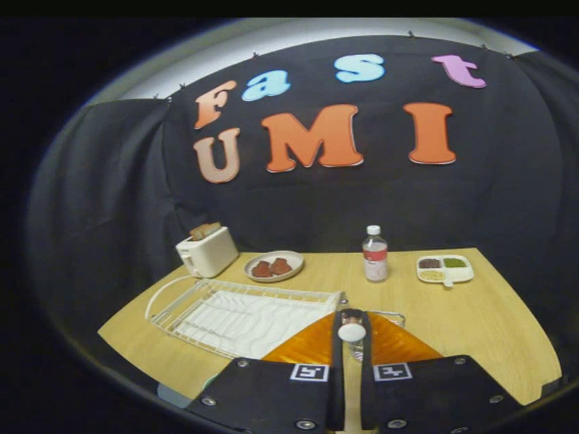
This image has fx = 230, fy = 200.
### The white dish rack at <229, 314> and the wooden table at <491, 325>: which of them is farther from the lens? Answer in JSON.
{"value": "white dish rack"}

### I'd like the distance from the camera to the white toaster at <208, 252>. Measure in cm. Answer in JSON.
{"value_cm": 70.5}

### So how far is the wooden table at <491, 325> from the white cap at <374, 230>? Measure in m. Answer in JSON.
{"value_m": 0.371}

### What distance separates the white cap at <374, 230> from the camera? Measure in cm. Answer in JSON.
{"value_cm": 49.8}

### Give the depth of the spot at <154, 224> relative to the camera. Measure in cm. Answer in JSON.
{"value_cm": 104.0}

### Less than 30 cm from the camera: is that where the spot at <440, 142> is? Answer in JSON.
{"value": false}

